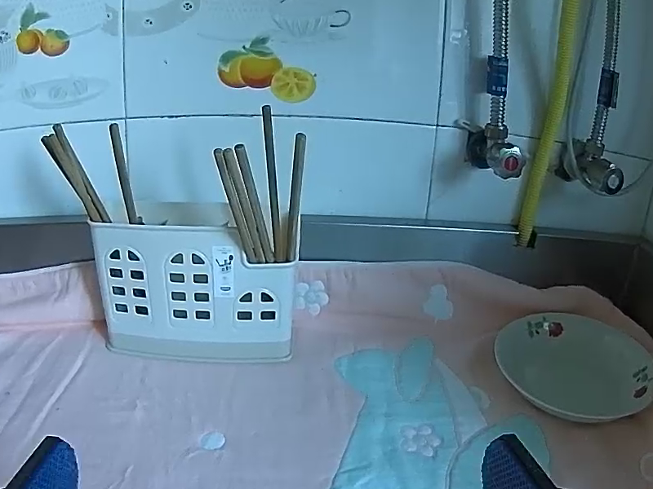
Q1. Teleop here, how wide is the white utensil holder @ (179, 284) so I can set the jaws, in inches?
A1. Maybe 7.5 inches.

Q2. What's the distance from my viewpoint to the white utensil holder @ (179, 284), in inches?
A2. Maybe 18.0 inches.

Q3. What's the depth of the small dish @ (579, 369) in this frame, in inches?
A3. I'd estimate 18.1 inches.

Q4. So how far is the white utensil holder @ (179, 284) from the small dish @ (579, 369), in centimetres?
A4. Roughly 41.9 centimetres.

